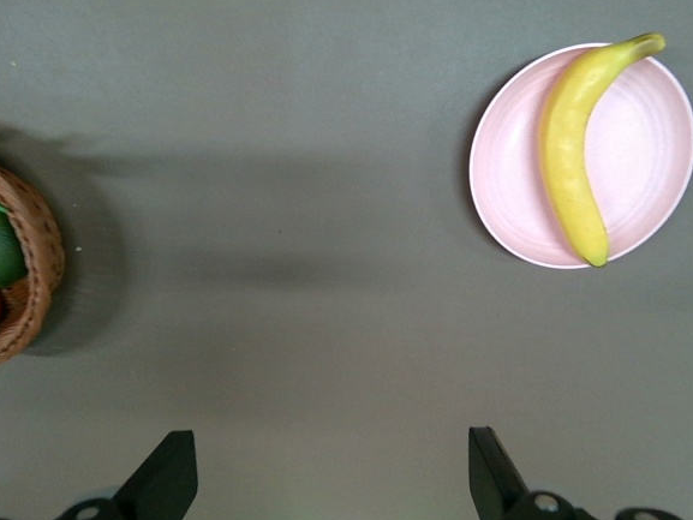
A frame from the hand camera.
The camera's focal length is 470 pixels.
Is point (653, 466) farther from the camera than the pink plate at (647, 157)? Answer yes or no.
yes
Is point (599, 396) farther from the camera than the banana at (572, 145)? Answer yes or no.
yes
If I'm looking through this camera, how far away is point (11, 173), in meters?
Approximately 0.462 m.
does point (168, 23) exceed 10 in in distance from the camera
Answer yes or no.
yes
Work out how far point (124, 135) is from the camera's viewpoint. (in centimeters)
45.2 cm or so.
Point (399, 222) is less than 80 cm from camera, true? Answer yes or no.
yes
